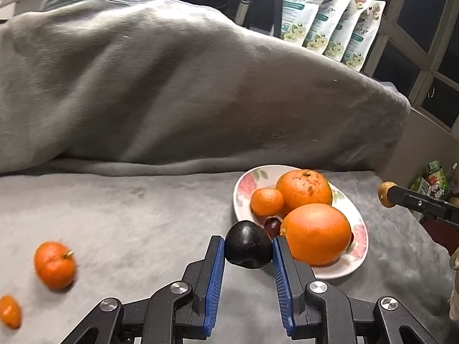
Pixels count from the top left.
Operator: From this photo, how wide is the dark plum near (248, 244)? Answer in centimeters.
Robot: Maybe 2.5 cm.
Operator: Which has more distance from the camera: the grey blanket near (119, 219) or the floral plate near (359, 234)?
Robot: The more distant is the floral plate.
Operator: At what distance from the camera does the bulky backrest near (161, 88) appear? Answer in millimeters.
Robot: Somewhere near 243 mm.
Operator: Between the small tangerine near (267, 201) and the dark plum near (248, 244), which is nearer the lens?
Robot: The dark plum is closest.
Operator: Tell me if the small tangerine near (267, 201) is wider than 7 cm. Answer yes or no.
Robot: No
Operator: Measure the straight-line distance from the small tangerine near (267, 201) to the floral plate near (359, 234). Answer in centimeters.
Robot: Close to 13.5 cm.
